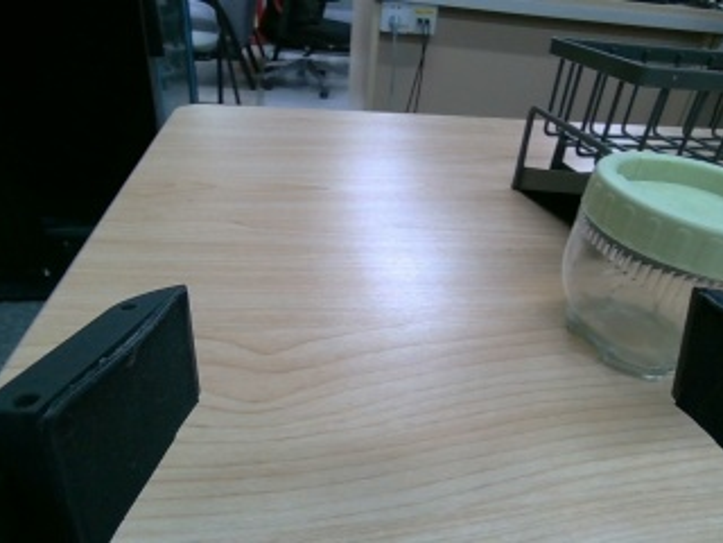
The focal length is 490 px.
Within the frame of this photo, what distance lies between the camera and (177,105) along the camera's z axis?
1.552 meters

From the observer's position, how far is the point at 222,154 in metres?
0.372

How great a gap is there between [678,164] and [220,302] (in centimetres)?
21.2

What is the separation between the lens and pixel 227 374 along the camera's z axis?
0.613 ft

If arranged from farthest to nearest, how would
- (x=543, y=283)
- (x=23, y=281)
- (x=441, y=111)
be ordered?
(x=441, y=111) → (x=23, y=281) → (x=543, y=283)

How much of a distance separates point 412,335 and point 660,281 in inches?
3.83

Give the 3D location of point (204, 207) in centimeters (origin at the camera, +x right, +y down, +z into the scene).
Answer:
(-9.3, -3.8, 29.8)

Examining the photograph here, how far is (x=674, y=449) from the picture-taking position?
0.549 ft

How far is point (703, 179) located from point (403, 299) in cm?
14.3

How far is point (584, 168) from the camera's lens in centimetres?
31.0

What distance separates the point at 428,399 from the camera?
0.181 m

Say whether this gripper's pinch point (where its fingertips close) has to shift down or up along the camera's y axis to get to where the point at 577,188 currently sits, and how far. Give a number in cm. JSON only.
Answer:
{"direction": "up", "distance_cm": 5.7}

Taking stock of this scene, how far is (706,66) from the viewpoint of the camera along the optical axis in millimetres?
330

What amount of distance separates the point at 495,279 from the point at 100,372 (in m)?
0.213

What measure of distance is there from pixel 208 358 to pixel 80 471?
0.135 m

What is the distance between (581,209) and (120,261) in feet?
0.703

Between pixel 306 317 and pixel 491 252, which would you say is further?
pixel 491 252

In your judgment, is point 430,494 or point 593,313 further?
point 593,313

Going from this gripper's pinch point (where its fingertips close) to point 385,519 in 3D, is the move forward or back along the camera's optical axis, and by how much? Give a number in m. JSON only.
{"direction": "forward", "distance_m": 0.029}

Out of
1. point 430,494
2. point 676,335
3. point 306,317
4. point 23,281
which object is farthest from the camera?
point 23,281

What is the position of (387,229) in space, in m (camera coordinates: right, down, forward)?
(0.016, -0.025, 0.290)

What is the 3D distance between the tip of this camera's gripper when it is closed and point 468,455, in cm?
7.5

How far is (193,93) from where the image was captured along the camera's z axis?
1784mm

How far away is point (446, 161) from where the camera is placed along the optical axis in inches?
15.40

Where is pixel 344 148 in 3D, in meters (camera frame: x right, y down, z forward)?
(-0.013, -0.100, 0.401)

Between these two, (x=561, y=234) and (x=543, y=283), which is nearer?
(x=543, y=283)

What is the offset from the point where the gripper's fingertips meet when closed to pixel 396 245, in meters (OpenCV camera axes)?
(0.004, -0.022, 0.162)
